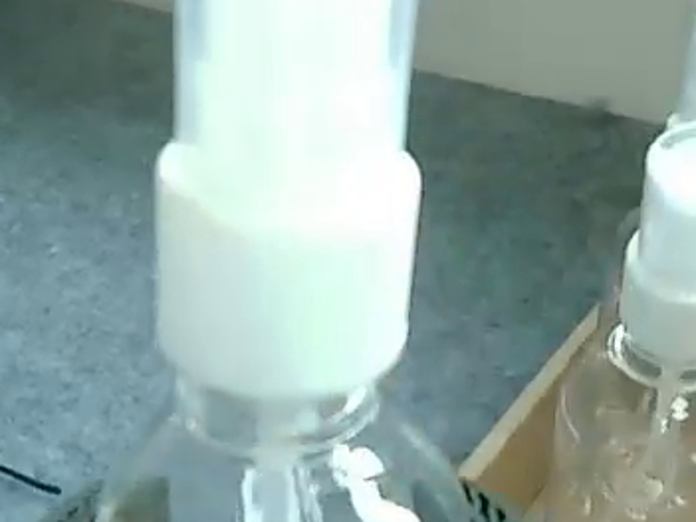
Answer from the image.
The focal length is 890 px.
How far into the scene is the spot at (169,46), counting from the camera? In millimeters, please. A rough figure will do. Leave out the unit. 552
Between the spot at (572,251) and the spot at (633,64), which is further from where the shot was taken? spot at (633,64)
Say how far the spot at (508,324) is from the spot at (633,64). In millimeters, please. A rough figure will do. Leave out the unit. 168
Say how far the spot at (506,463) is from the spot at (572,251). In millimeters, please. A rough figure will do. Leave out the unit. 142
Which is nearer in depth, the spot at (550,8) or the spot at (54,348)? spot at (54,348)
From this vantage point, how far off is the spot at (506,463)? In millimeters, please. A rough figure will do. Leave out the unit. 242
